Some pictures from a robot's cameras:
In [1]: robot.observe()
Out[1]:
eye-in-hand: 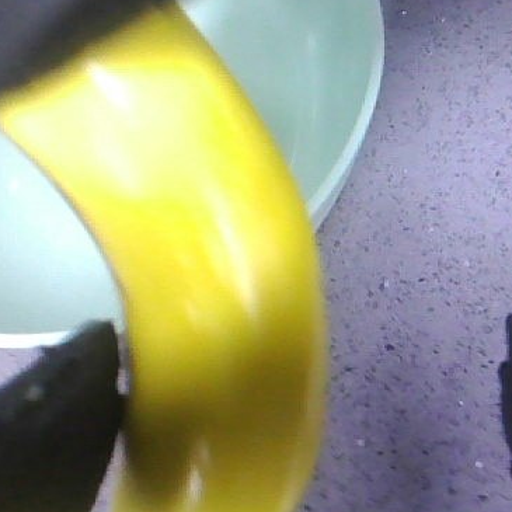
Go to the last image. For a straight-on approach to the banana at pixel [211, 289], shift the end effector 1 cm left and 3 cm up.
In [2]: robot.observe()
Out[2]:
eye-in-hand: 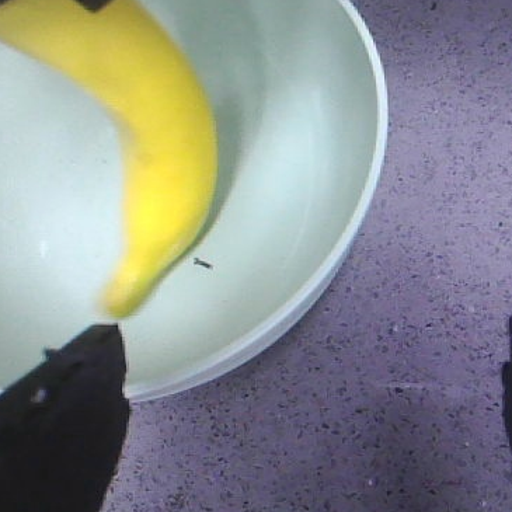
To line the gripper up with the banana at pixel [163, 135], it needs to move 5 cm left.
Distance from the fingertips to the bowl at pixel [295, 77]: 21 cm.
